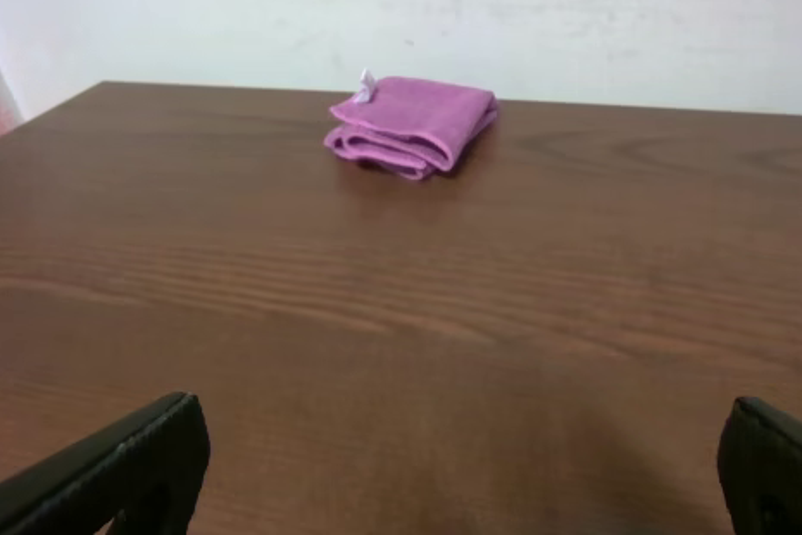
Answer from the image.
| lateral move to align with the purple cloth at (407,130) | 0.043 m left |
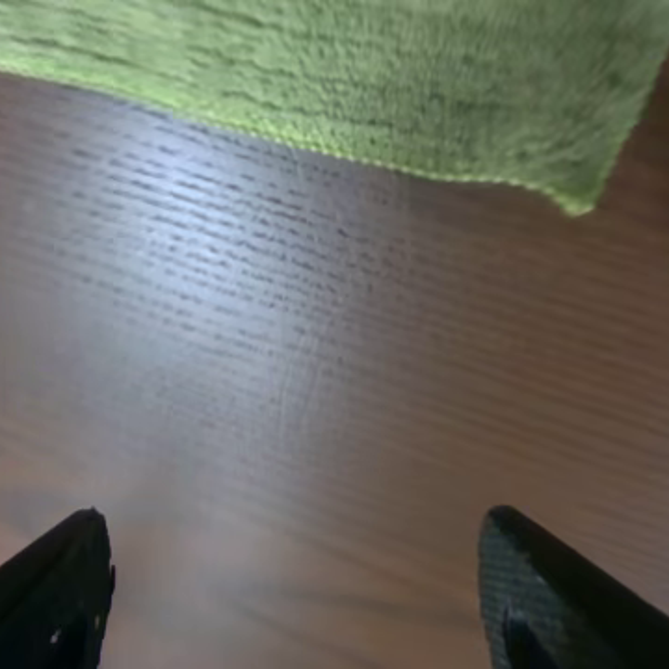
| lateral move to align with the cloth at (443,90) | 0.030 m right |
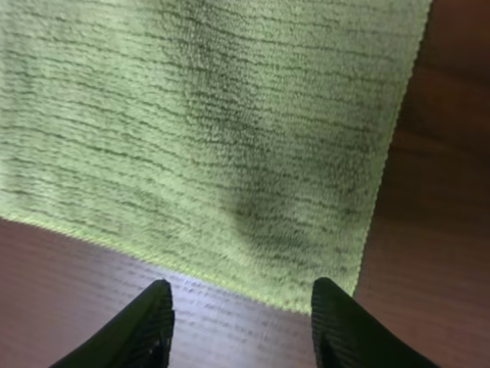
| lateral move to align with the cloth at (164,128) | 0.029 m left |
